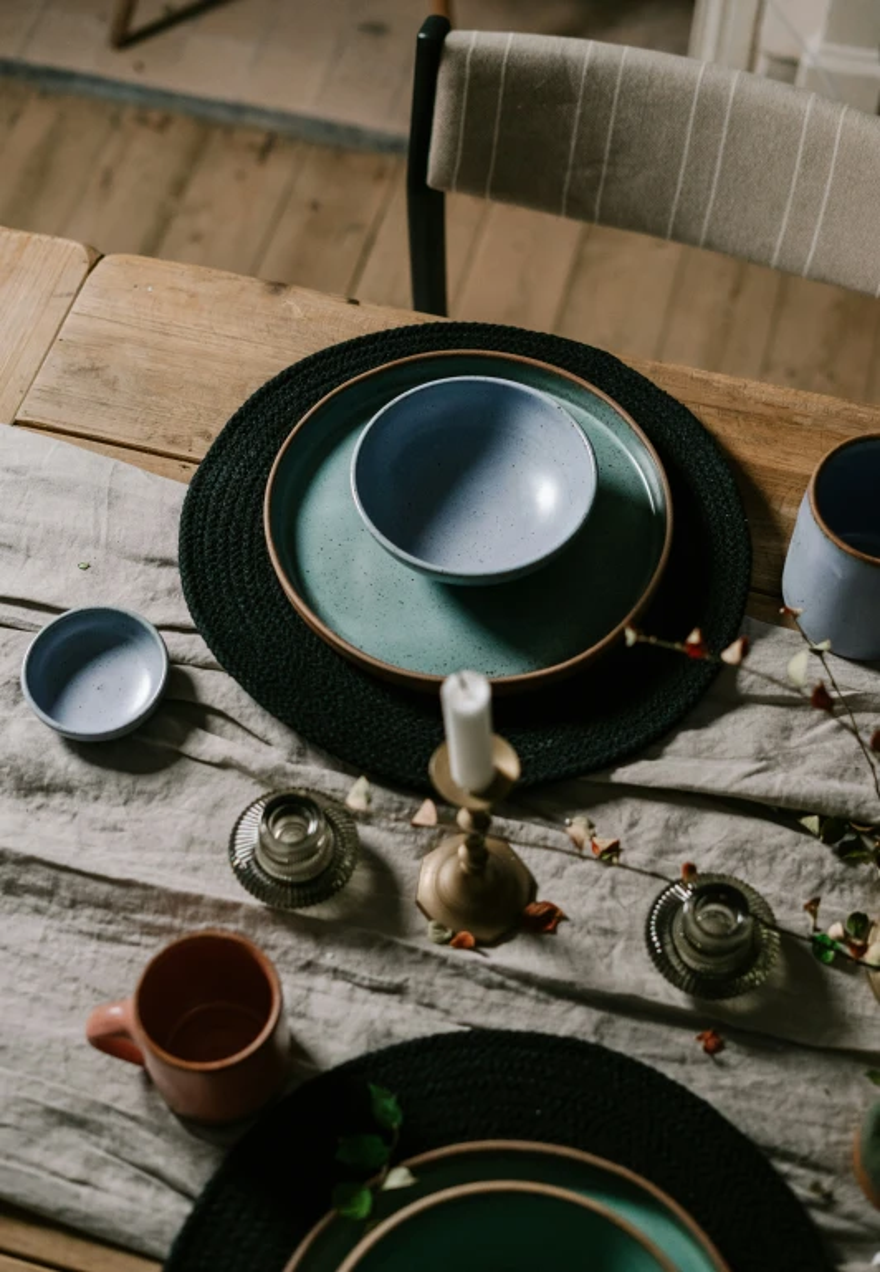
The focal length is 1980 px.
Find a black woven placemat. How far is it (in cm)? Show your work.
Location: (404, 715)
Edge pixels: (181, 561), (741, 601)
Size in the image = sqrt((741 - 181)^2 + (601 - 561)^2) = 561 px
True size ≈ 37.3 cm
Depth = focal length * true size / size in the image = 1980 * 37.3 / 561 = 131.6 cm
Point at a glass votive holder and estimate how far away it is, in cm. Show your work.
Location: (712, 937)
Edge pixels: (649, 912), (774, 960)
Size in the image = sqrt((774 - 649)^2 + (960 - 912)^2) = 134 px
True size ≈ 8.0 cm
Depth = focal length * true size / size in the image = 1980 * 8.0 / 134 = 118.2 cm
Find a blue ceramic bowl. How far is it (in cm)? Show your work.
Location: (473, 478)
Edge pixels: (351, 475), (594, 482)
Size in the image = sqrt((594 - 351)^2 + (482 - 475)^2) = 243 px
True size ≈ 16.7 cm
Depth = focal length * true size / size in the image = 1980 * 16.7 / 243 = 136.1 cm
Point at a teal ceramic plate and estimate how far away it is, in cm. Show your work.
Location: (454, 614)
Edge pixels: (265, 528), (665, 554)
Size in the image = sqrt((665 - 265)^2 + (554 - 528)^2) = 401 px
True size ≈ 26.9 cm
Depth = focal length * true size / size in the image = 1980 * 26.9 / 401 = 132.8 cm
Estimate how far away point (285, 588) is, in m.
1.309
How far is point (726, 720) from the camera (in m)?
1.276
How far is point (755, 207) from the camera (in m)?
1.539
